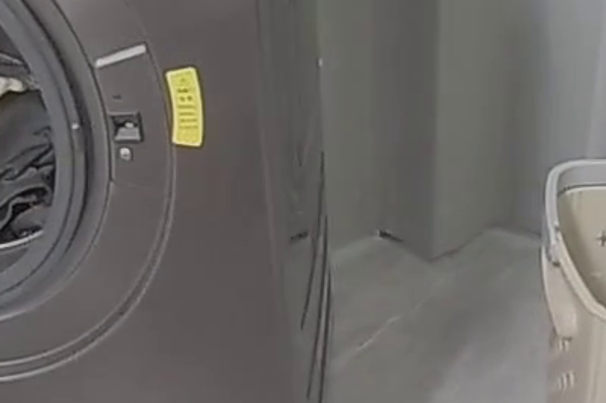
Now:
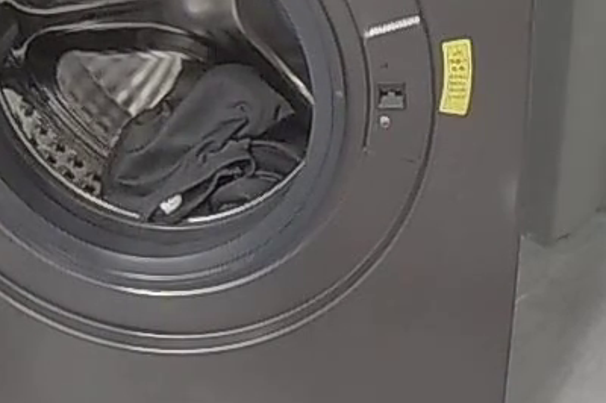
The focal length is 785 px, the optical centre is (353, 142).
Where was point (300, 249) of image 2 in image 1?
[66, 281]
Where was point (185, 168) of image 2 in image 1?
out of view
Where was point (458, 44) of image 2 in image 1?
[183, 73]
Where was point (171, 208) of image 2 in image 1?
out of view
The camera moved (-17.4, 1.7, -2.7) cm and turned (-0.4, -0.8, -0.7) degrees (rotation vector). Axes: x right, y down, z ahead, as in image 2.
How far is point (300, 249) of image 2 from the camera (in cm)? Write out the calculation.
Match in image 1: (66, 281)
Lens distortion: too large to triangulate
Depth ≈ 61.6 cm
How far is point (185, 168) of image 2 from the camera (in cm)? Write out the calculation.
Match in image 1: out of view, so can't triangulate
Depth ≈ 70.2 cm
